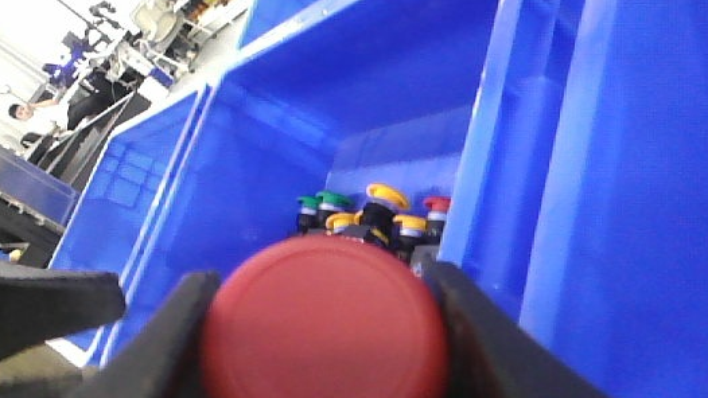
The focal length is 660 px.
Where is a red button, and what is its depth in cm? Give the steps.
Position in the image: (326, 342)
Edges: (201, 354), (447, 354)
Size in pixels = 447 − 201 = 246 px
Physical size ≈ 3.6 cm
Distance = focal length × physical size ÷ size in pixels = 660 × 3.6 ÷ 246 = 9.7 cm
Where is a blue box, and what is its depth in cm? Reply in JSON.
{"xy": [633, 295], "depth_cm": 24.5}
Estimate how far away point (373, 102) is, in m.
0.641
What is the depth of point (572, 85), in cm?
26.6
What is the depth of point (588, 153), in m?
0.247
